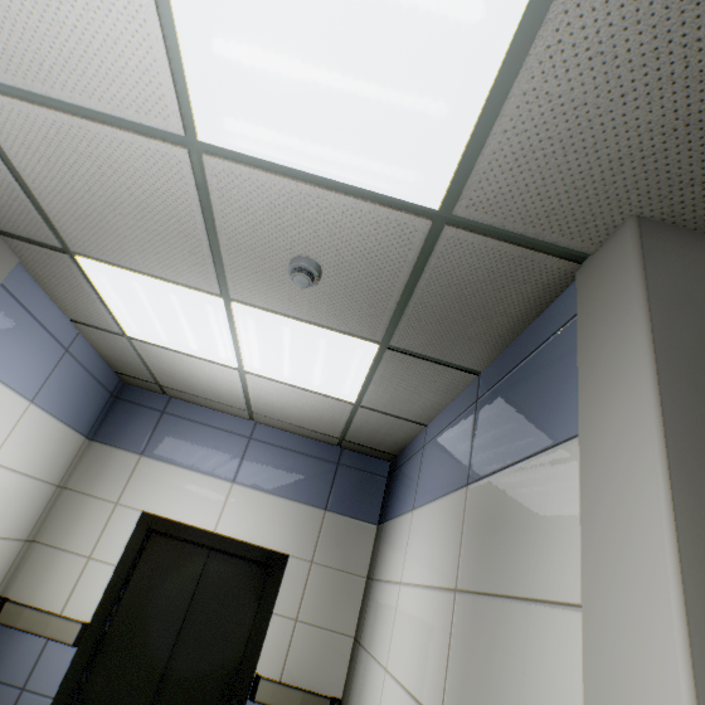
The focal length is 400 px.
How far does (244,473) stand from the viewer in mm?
4145

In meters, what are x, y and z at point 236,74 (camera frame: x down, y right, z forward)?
(-0.88, -0.37, 1.31)

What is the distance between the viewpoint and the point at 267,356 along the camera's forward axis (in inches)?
117

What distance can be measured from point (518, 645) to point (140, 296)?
2.73 meters

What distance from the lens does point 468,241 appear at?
64.7 inches

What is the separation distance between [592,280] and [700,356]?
0.47 metres

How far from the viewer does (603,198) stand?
137 centimetres

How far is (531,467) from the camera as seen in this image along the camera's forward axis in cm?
156

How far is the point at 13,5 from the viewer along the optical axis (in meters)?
1.29

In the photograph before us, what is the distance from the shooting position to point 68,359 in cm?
341

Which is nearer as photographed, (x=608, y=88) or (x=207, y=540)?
(x=608, y=88)

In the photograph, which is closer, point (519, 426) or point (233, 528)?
point (519, 426)

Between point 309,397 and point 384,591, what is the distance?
5.36ft

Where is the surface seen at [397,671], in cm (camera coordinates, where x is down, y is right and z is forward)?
(186, 26, 228)

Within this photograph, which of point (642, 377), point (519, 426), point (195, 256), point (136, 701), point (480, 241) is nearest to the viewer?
point (642, 377)

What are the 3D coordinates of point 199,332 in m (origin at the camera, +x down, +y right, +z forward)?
(-0.14, -1.12, 2.90)

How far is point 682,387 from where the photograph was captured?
42.5 inches

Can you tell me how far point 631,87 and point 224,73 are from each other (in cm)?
117

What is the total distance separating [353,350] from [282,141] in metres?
1.37

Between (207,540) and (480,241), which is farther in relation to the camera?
(207,540)

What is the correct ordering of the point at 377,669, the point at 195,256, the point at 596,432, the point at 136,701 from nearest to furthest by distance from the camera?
the point at 596,432, the point at 195,256, the point at 377,669, the point at 136,701

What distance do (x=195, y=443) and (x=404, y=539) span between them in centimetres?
245

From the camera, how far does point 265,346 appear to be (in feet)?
9.31
